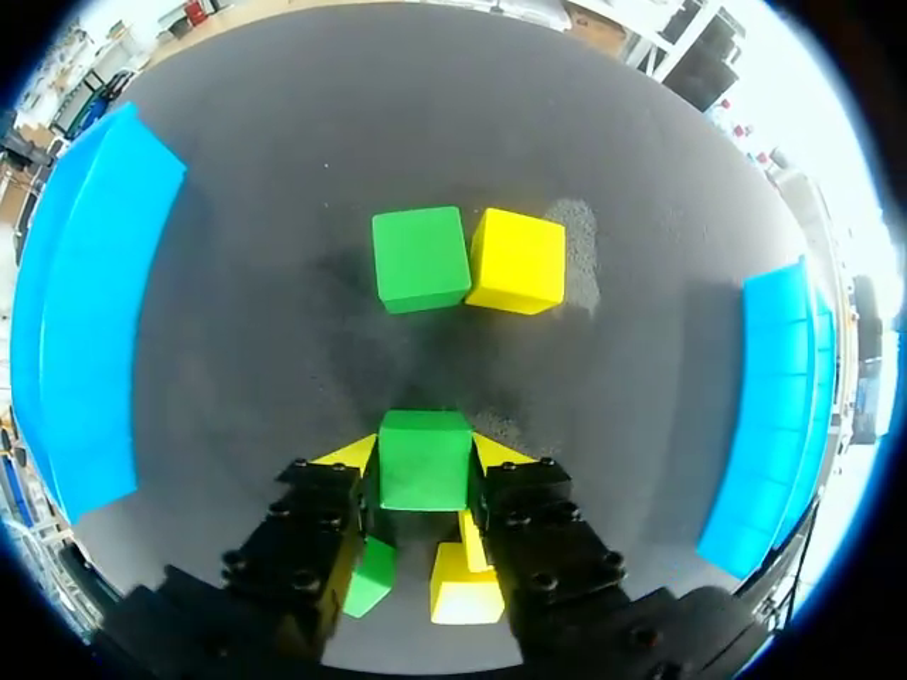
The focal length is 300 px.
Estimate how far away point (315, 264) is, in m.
0.116
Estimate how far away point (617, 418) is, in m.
0.114
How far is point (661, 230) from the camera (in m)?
0.124
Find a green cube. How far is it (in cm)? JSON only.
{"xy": [420, 247], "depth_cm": 8.7}
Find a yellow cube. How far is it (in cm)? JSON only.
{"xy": [517, 254], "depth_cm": 9.0}
